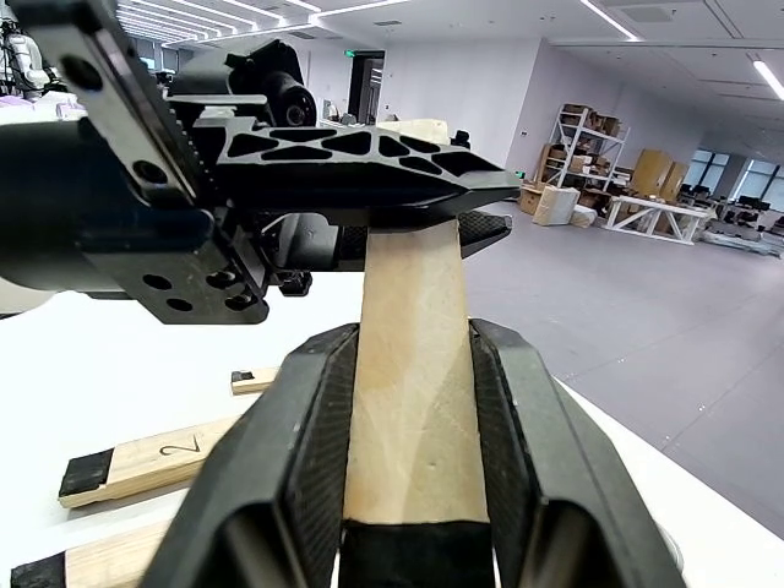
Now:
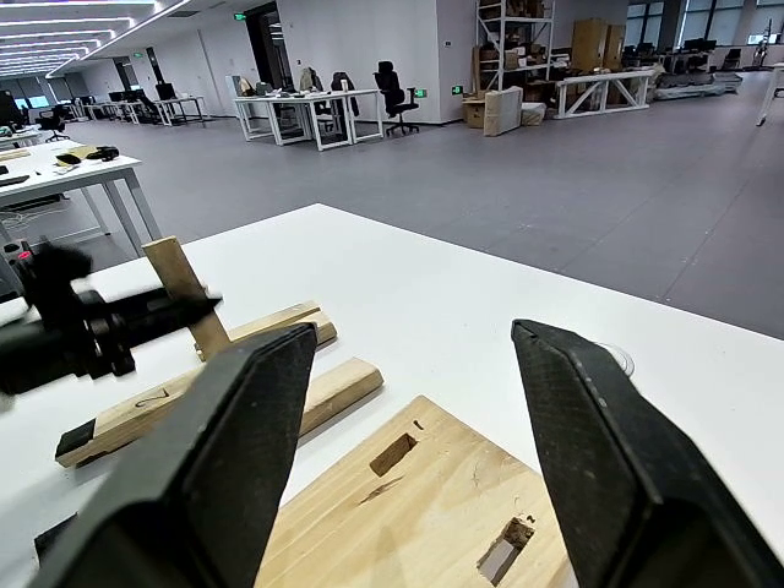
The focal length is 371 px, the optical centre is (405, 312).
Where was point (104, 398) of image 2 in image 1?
[125, 420]
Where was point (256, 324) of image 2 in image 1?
hidden
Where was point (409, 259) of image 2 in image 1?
hidden
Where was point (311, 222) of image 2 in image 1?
hidden
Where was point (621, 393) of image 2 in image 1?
on the gripper
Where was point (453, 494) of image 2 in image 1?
out of view
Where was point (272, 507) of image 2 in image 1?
on the gripper
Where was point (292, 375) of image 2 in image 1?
on the gripper
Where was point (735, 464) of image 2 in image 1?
out of view
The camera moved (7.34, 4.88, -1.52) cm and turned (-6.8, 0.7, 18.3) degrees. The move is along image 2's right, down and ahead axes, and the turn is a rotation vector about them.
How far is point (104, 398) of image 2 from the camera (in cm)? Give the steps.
Same point in image 1: (125, 420)
Lens distortion: small
Without the rotation = (125, 420) rotated by (6.8, -0.7, -18.3) degrees = (169, 455)
Shift in x = 169 - 104 = 65 px
Pixels from centre = 169 - 405 = -236 px
Depth = (focal length * move right - pixels from centre * move ahead) / shift = (371 * 7.34 - (-236) * (-1.52)) / 65 = (2723.14 - 358.72) / 65 = 2364.42 / 65 = 36.4 cm
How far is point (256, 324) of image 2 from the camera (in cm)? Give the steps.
Same point in image 1: hidden, so can't triangulate
Depth: about 43.0 cm
